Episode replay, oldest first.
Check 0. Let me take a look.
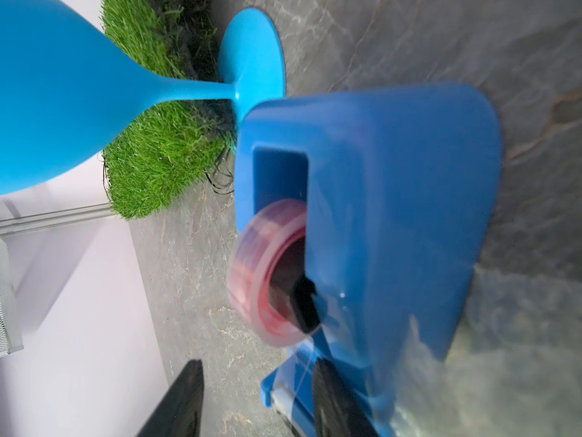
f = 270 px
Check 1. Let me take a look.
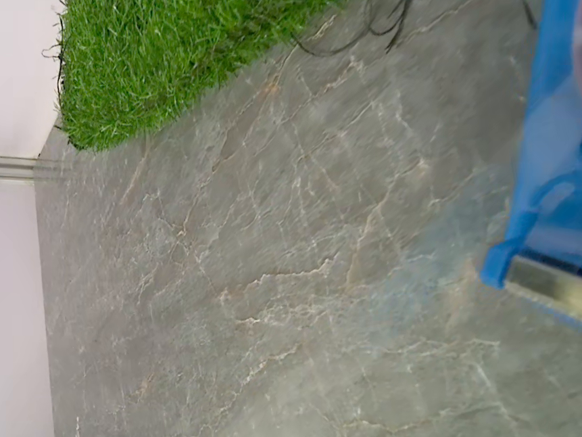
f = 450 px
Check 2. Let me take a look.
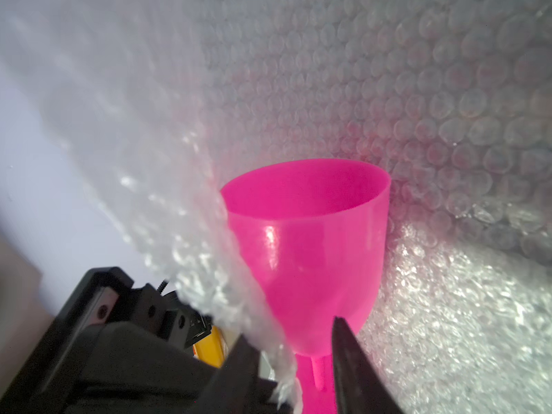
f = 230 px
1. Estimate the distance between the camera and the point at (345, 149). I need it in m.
0.141 m
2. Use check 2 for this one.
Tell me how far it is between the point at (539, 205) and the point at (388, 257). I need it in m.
0.073 m
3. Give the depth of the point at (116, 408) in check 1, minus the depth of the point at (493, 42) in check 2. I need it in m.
0.363 m
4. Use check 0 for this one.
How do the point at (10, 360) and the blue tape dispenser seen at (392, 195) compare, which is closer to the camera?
the blue tape dispenser seen at (392, 195)
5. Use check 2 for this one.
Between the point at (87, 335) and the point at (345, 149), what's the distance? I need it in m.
0.149 m
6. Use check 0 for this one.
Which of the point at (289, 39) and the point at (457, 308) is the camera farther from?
the point at (289, 39)
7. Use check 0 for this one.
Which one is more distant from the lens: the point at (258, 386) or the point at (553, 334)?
the point at (258, 386)
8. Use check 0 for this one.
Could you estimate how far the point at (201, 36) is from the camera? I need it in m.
0.160 m
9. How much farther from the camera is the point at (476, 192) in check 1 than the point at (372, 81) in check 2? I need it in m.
0.069 m
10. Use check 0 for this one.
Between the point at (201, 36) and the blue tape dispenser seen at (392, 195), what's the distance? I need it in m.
0.160 m
